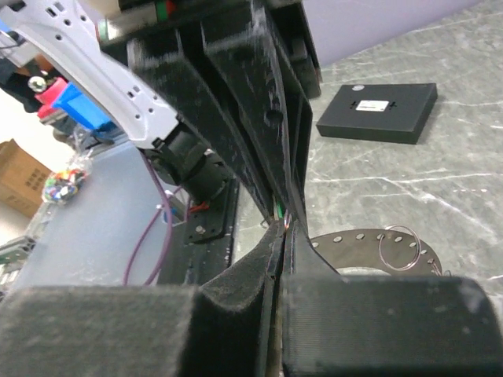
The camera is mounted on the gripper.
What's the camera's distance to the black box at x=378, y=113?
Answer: About 49.9 cm.
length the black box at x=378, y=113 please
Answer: About 16.1 cm.
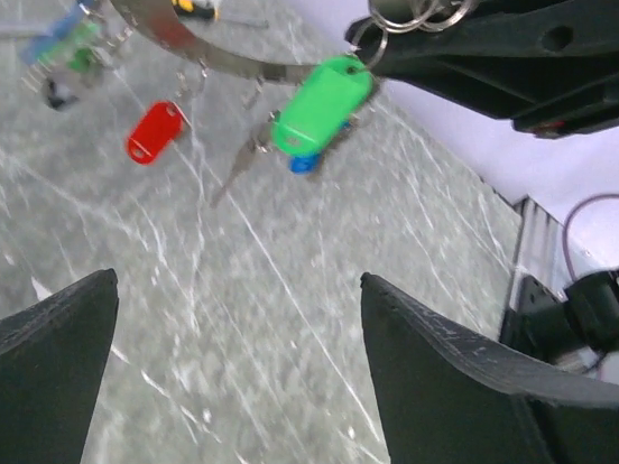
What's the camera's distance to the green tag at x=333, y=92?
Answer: About 17.7 cm.
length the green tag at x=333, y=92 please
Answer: About 4.7 cm.
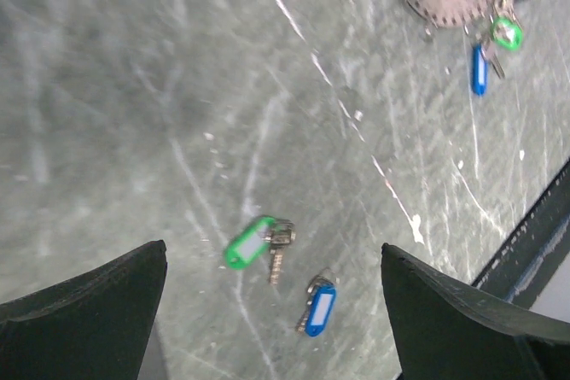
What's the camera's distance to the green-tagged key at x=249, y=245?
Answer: About 27.8 cm.
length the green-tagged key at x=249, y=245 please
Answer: About 4.9 cm.
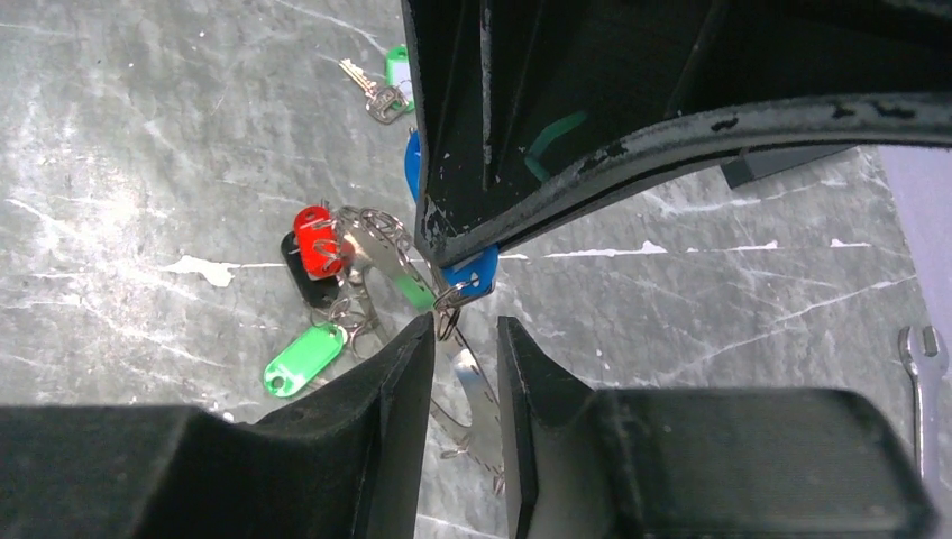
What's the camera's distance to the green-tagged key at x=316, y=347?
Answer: About 27.5 cm.
